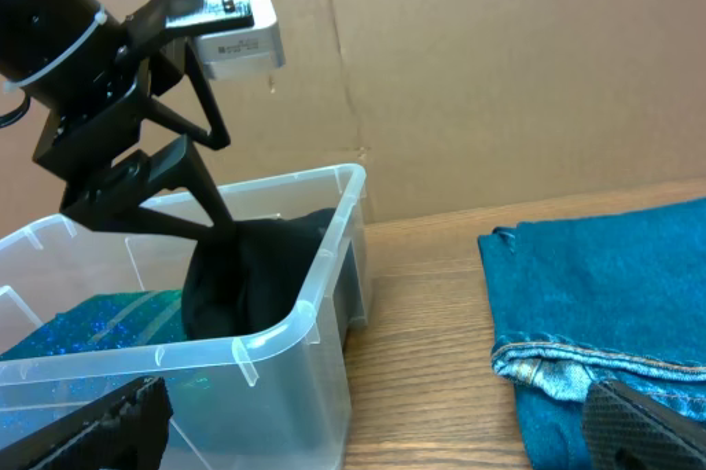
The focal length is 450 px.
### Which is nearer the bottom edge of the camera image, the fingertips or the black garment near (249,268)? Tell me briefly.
The fingertips are nearer the bottom of the camera image than the black garment near (249,268).

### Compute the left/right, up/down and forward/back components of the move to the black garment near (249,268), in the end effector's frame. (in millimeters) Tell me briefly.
You'd move 86mm to the left, 72mm down and 194mm forward.

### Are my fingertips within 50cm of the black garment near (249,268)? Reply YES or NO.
YES.

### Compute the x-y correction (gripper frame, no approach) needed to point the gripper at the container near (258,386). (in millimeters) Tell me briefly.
You'd move 60mm to the left and 91mm down.

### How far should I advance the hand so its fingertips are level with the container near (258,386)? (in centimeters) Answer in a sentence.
Moving straight along its axis, the tool tip reaches the level of the container near (258,386) after 10.2cm.

